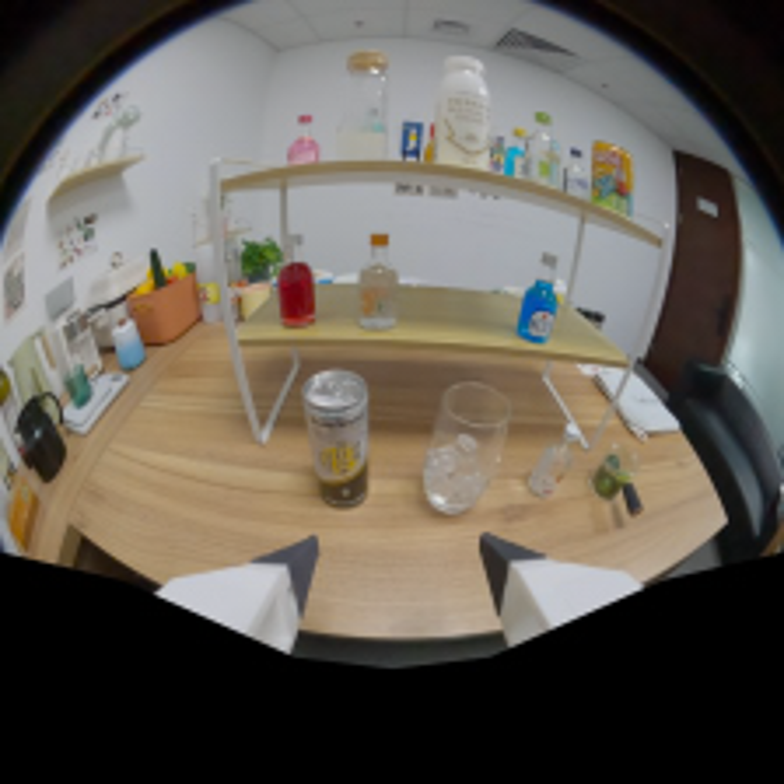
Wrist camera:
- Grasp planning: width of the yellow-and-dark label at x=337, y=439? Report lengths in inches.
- Maybe 1.9 in.
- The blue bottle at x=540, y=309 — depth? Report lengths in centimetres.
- Its depth is about 28.6 cm.
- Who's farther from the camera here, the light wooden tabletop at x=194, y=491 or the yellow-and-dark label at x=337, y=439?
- The more distant is the light wooden tabletop.
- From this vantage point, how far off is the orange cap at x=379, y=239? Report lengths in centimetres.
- The orange cap at x=379, y=239 sits about 26.4 cm away.
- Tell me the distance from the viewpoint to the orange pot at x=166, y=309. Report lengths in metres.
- Around 0.569 m.
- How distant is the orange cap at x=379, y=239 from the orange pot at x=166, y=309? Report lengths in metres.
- It comes to 0.619 m.
